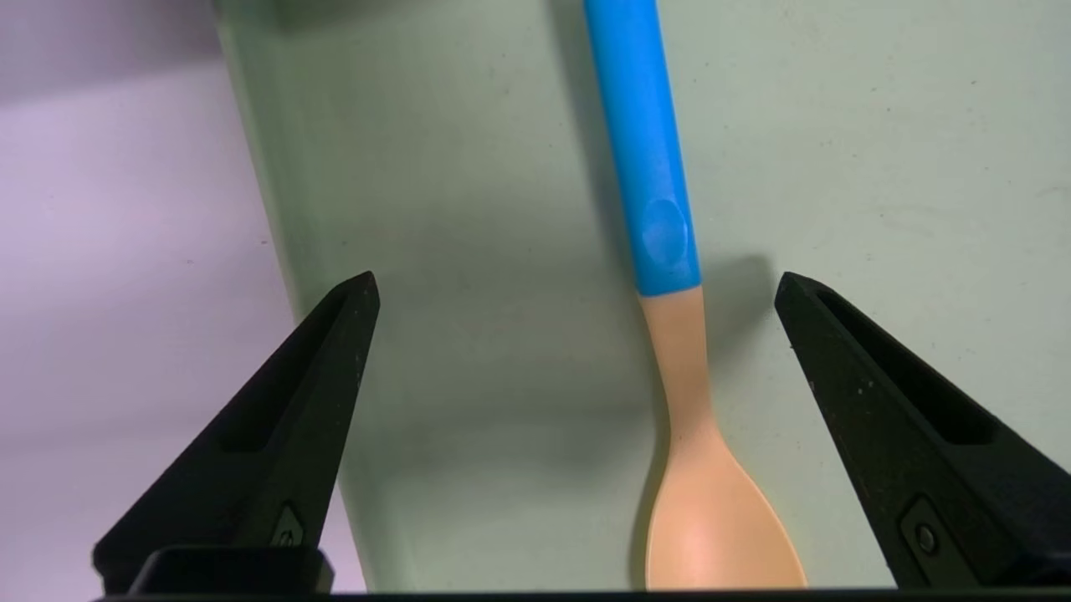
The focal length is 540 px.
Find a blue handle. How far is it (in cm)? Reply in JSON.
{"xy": [633, 84], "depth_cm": 11.2}
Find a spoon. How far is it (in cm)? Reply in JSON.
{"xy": [719, 546], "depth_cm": 14.3}
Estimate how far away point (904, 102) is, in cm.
12.6
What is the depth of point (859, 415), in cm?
9.2
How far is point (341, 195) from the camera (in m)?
0.13
